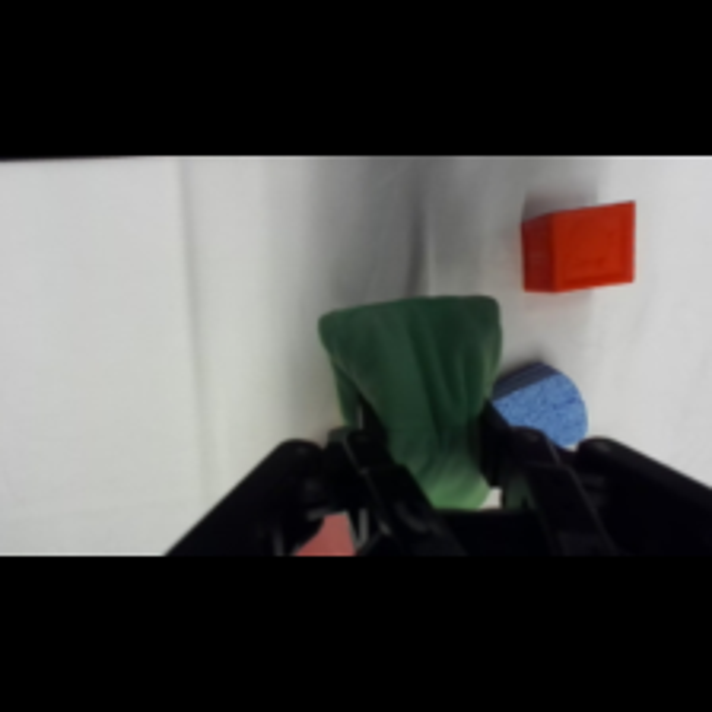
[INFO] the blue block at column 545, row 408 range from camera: 296 millimetres
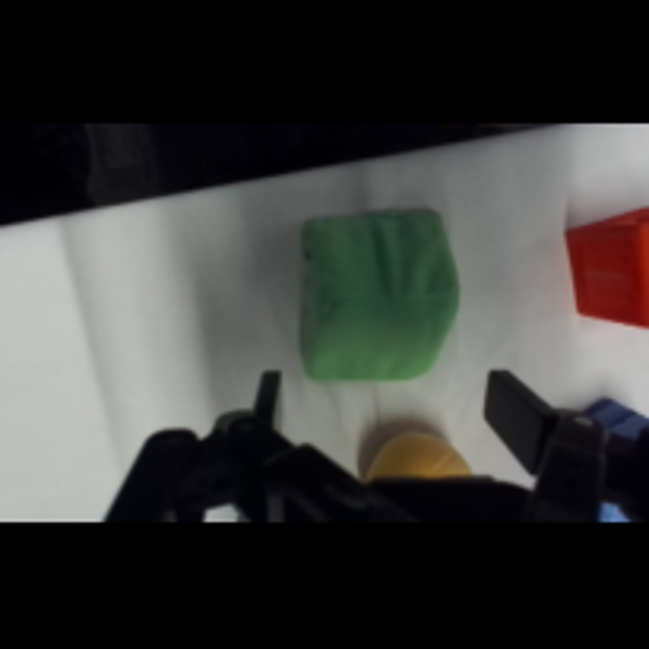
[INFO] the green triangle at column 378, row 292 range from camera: 193 millimetres
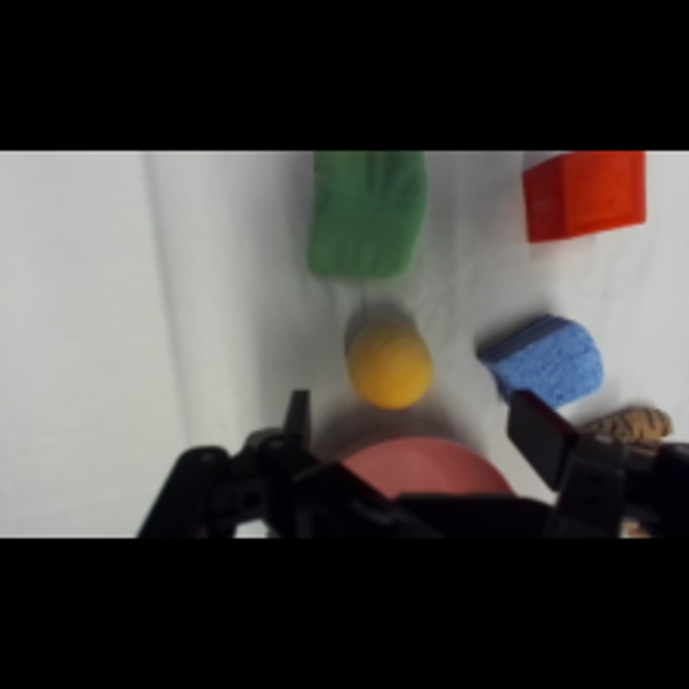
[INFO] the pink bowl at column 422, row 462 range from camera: 335 millimetres
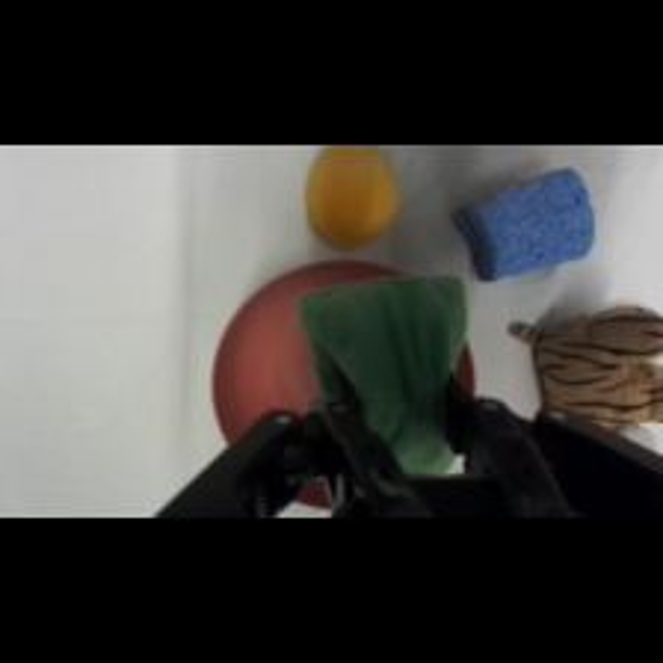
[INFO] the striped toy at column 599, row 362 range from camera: 240 millimetres
